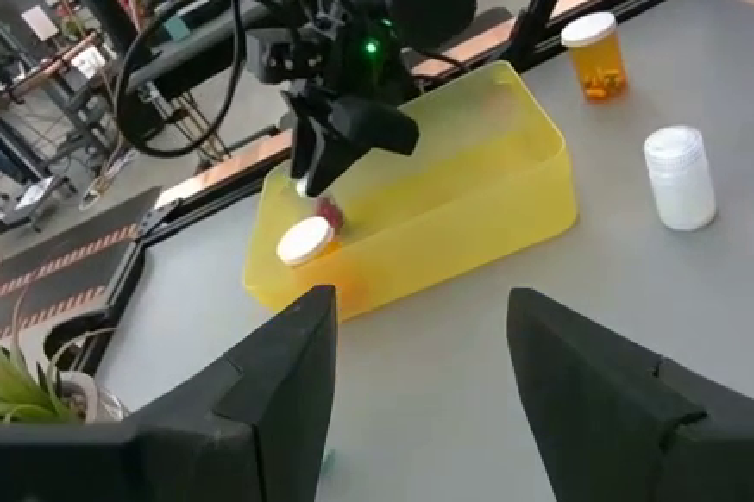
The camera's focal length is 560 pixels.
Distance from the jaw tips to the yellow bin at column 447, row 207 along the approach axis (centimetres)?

About 25.4 cm.

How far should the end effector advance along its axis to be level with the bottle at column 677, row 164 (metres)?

About 0.217 m.

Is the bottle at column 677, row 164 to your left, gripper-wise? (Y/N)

N.

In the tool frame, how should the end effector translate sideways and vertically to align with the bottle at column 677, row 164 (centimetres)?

Right 16.5 cm; down 2.8 cm.

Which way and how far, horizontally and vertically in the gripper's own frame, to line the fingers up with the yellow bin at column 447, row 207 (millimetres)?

Right 38 mm; down 68 mm.

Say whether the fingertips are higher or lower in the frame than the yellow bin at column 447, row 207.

Lower.

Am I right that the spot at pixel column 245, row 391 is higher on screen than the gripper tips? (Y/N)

N.

